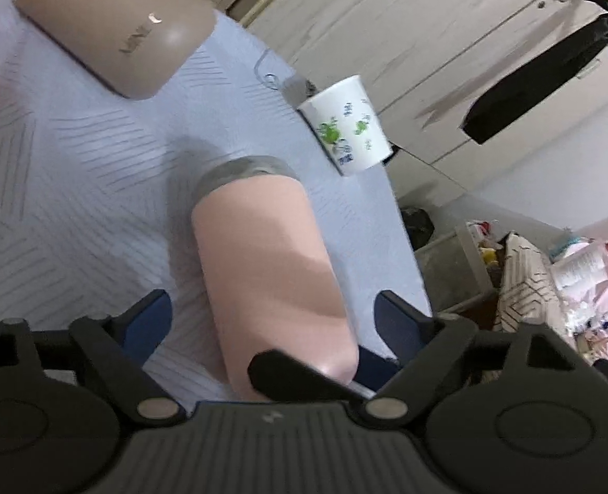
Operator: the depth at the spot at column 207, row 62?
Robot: From the viewpoint of this photo, the spot at column 207, row 62 is 0.272 m away.
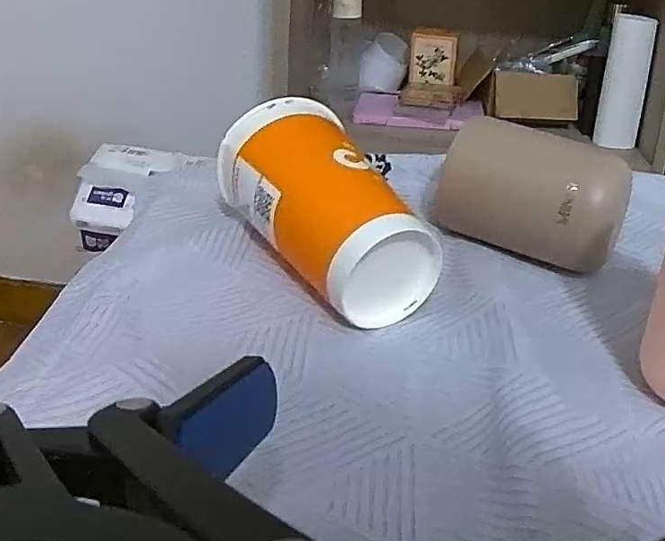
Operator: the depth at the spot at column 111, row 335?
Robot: From the viewpoint of this photo, the spot at column 111, row 335 is 0.327 m away.
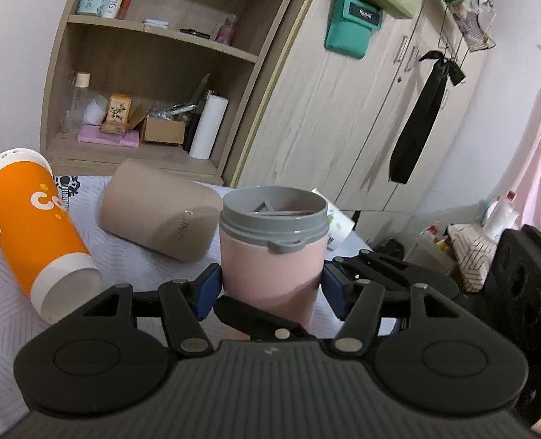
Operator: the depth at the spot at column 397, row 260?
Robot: From the viewpoint of this photo, the spot at column 397, row 260 is 0.182 m away.
